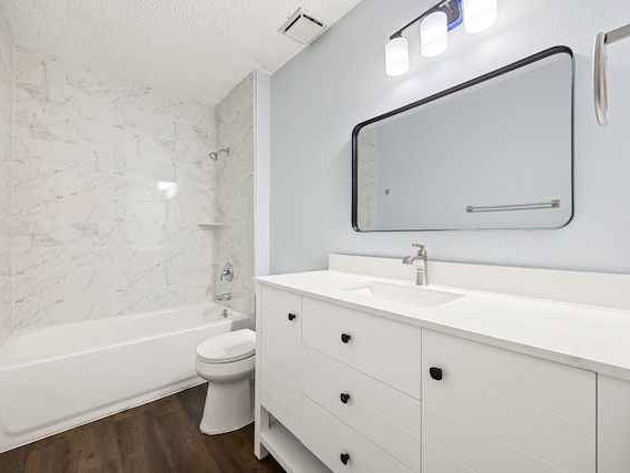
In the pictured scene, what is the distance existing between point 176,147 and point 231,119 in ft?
2.02

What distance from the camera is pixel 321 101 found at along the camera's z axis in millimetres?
1929

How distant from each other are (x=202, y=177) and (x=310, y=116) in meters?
1.46

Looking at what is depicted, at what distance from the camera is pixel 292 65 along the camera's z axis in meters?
2.20

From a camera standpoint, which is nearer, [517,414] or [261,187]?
[517,414]

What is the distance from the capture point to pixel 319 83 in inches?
76.8

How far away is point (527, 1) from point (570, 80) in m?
0.35

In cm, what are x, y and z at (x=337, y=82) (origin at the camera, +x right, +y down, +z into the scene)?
(13, -97, 182)

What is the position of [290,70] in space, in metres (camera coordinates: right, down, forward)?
(-0.19, -1.28, 2.22)

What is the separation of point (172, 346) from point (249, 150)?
1.64 m

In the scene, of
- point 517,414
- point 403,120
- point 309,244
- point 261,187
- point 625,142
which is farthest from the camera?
point 261,187

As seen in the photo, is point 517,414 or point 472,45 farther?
point 472,45

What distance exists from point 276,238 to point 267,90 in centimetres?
126

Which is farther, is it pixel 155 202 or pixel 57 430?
pixel 155 202

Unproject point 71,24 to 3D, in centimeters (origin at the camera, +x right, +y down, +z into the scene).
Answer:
(-157, -136, 179)

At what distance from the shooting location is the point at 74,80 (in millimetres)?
2232

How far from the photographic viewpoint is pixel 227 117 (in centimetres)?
278

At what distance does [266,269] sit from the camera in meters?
2.44

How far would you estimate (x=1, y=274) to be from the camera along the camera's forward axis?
1.76 meters

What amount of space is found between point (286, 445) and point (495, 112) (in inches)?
67.3

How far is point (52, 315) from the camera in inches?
84.8

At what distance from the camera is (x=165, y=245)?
2.70m

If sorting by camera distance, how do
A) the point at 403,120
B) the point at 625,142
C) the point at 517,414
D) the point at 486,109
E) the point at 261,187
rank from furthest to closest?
the point at 261,187 > the point at 403,120 > the point at 486,109 > the point at 625,142 > the point at 517,414
